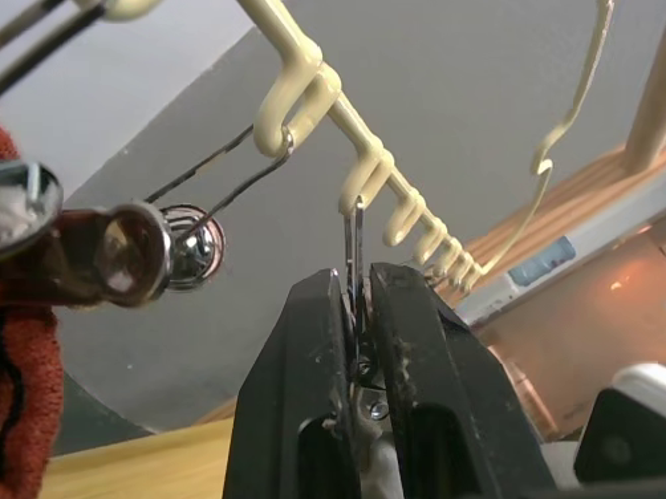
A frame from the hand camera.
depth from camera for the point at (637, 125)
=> 417 mm
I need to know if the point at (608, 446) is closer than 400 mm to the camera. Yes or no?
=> yes
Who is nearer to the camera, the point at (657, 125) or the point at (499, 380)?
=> the point at (499, 380)
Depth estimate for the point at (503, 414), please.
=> 66 mm
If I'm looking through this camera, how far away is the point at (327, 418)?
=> 65 mm
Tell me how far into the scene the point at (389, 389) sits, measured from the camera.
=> 72 mm
